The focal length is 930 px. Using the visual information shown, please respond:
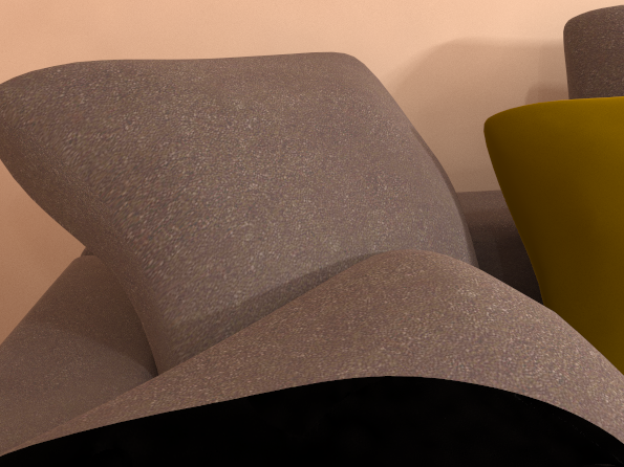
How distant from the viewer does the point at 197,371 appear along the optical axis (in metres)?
0.95

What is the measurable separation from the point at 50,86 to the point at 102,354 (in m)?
0.35

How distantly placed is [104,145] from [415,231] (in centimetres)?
45

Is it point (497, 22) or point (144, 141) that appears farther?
point (497, 22)

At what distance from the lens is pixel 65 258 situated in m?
2.14

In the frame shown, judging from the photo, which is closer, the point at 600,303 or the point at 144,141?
the point at 144,141

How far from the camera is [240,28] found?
1.96 meters

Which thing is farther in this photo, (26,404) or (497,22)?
(497,22)

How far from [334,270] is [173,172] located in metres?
0.24

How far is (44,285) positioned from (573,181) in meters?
1.30

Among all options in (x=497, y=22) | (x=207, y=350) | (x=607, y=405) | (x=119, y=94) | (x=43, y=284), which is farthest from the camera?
(x=43, y=284)

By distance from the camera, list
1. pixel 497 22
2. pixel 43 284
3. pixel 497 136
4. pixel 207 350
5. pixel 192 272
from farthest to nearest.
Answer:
pixel 43 284
pixel 497 22
pixel 497 136
pixel 192 272
pixel 207 350

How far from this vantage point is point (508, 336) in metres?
0.92

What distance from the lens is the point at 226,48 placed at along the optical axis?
197 centimetres

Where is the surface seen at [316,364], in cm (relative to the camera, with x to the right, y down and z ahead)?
(0, 13, 89)

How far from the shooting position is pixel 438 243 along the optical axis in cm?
136

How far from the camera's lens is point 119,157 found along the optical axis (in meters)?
1.17

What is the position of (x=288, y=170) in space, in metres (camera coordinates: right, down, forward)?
(-0.03, -0.08, 1.23)

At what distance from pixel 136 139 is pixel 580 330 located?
0.70 m

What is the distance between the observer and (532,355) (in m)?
0.91

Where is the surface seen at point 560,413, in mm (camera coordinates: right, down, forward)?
(330, 239, 1225)

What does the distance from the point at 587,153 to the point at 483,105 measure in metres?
0.65

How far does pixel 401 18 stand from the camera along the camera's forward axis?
6.36 feet
